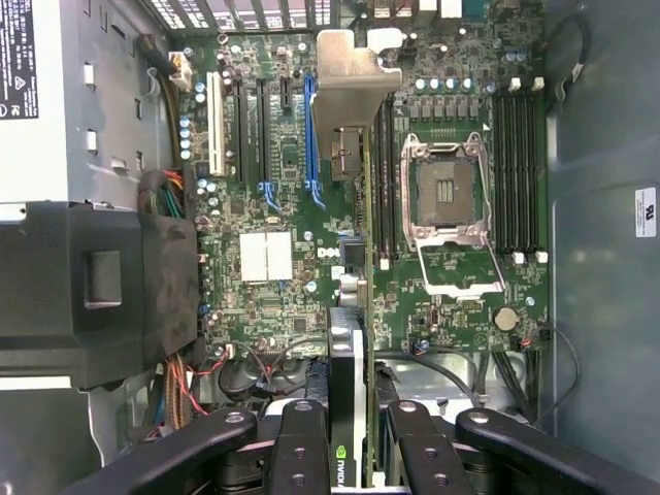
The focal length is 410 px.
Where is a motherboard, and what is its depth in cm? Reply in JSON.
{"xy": [452, 263], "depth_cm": 35.8}
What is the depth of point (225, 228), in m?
0.353
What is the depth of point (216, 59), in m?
0.353
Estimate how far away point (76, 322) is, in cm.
21.4
